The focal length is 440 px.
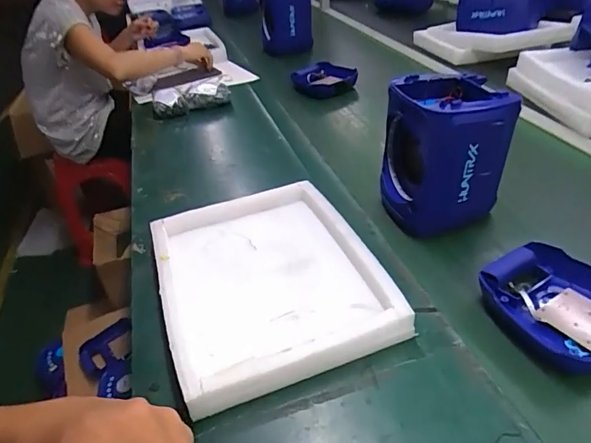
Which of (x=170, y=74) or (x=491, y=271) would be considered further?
(x=170, y=74)

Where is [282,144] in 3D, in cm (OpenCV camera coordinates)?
(-3.1, -18.2, 104.6)

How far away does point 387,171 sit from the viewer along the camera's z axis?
80.2 centimetres

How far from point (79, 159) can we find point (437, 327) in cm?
144.5

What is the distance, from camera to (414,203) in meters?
0.704

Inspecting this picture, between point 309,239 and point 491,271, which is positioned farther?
point 309,239

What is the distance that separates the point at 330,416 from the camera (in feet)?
1.579

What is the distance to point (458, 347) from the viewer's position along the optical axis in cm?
53.4

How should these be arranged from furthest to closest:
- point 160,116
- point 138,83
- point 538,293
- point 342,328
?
1. point 138,83
2. point 160,116
3. point 538,293
4. point 342,328

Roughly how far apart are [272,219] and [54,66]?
1112 millimetres

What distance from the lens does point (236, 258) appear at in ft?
2.306

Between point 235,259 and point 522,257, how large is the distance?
42.6cm

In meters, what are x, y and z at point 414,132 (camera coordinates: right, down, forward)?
(0.183, -0.137, 0.672)

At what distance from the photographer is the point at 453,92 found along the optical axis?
2.305ft

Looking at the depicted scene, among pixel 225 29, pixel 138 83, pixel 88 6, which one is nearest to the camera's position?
pixel 138 83

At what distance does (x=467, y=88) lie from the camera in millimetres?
703

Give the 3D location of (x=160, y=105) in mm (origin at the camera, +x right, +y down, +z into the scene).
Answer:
(-361, -312, 1188)

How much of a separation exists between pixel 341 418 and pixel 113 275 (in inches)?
47.69

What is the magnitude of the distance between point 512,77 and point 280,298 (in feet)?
3.372

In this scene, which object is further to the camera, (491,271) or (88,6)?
(88,6)

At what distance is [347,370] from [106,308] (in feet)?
4.013

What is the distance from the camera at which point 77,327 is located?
147.2cm

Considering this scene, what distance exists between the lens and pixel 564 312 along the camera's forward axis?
55.4cm
